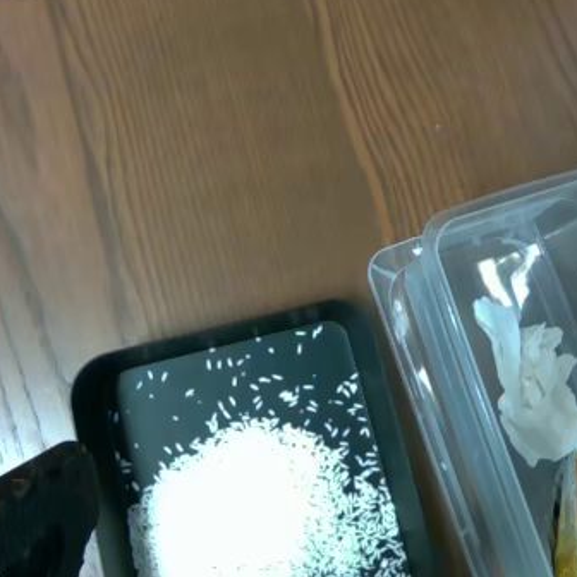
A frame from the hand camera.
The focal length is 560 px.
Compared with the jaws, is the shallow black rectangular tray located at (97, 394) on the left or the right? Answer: left
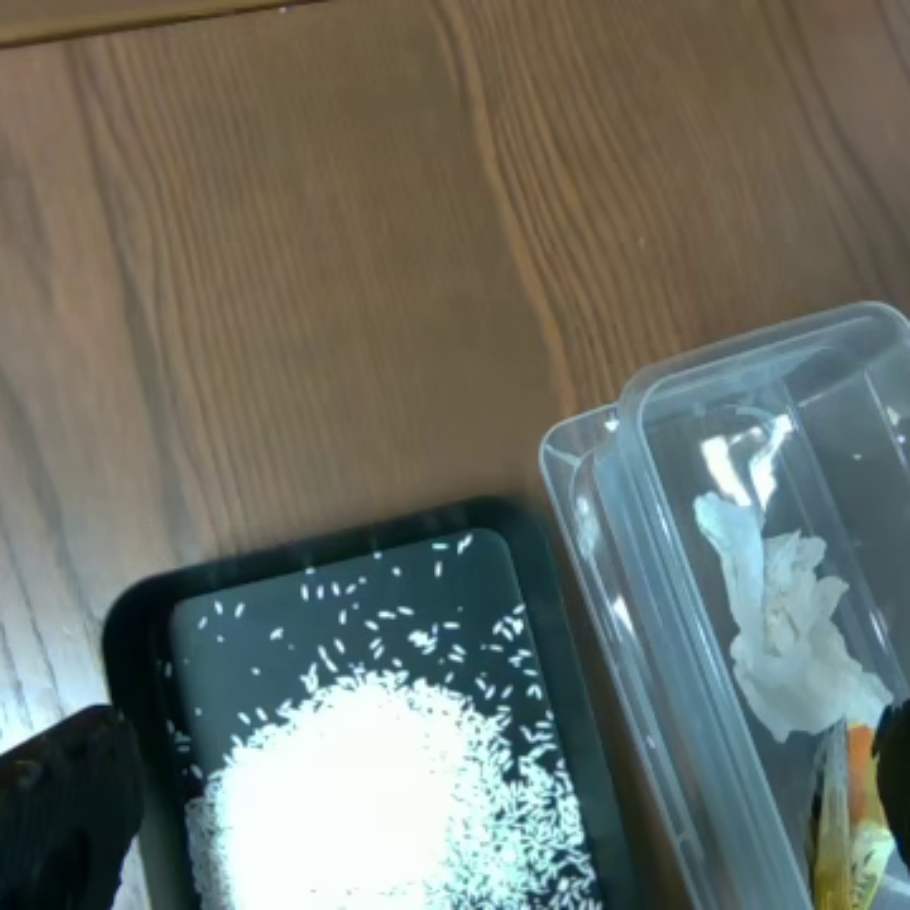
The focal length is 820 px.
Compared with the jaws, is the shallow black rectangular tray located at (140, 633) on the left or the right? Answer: left
